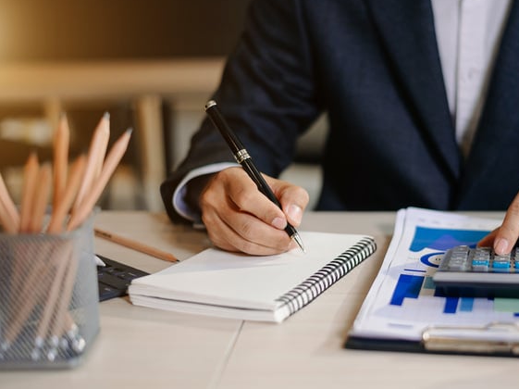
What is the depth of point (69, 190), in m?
0.620
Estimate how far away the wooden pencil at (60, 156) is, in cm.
63.1
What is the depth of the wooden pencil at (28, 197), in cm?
62.2
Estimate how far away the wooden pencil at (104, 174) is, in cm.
64.4
